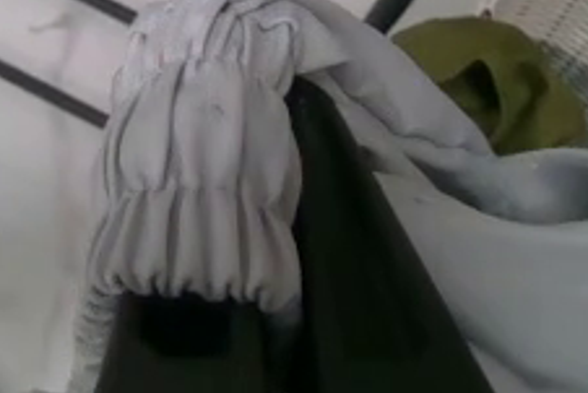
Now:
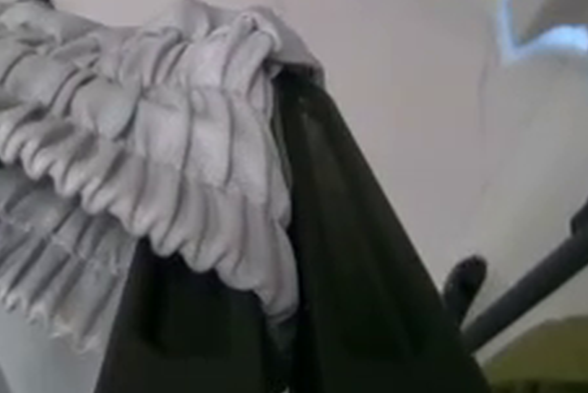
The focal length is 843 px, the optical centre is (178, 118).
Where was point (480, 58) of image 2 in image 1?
out of view
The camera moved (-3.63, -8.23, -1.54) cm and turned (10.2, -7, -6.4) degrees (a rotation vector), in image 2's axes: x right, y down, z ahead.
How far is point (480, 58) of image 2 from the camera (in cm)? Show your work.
Same point in image 1: out of view, so can't triangulate
Depth by eye ≈ 128.0 cm
